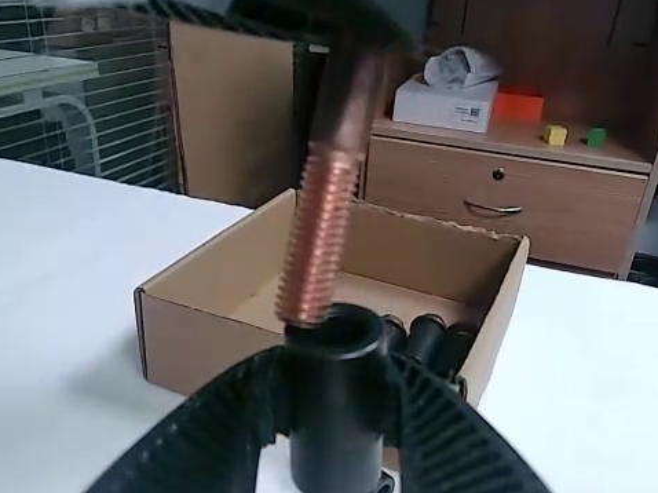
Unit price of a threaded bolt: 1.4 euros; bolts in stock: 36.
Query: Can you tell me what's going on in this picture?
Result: A gripper holds a black cylindrical part just below a copper-coloured threaded rod, with an open box on a white table and a wooden cabinet behind.
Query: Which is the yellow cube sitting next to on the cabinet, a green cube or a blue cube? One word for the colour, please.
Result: Green
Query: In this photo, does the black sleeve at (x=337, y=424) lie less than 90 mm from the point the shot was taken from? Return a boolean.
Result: False
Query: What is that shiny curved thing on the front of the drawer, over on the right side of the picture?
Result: A metal drawer handle
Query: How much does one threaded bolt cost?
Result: One threaded bolt costs 1.4 euros.
